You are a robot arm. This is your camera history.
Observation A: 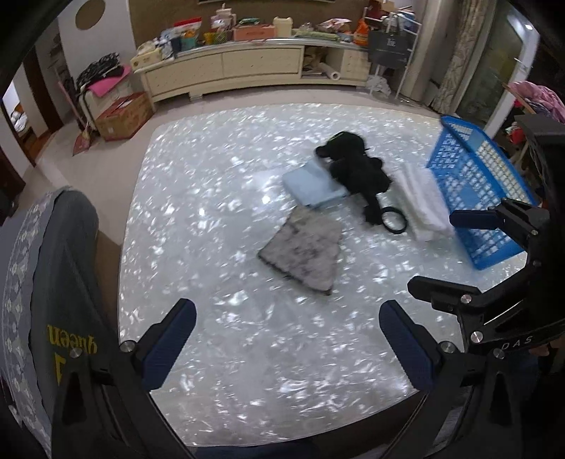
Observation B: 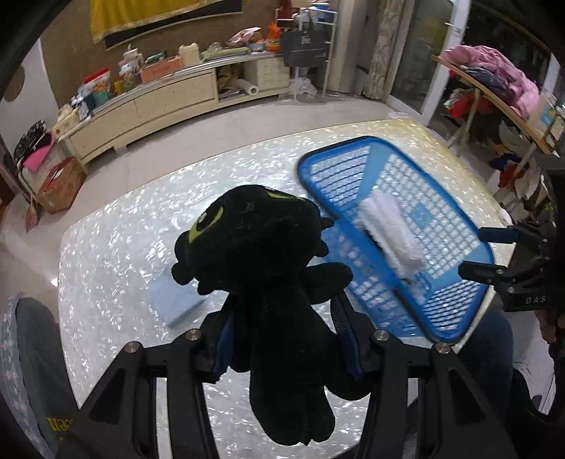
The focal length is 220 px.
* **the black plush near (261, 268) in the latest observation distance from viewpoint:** 9.8 cm
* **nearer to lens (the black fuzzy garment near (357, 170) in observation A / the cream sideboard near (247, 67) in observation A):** the black fuzzy garment
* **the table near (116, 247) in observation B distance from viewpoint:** 30.6 cm
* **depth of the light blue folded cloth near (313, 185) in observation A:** 30.2 cm
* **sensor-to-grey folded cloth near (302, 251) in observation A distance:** 25.2 cm
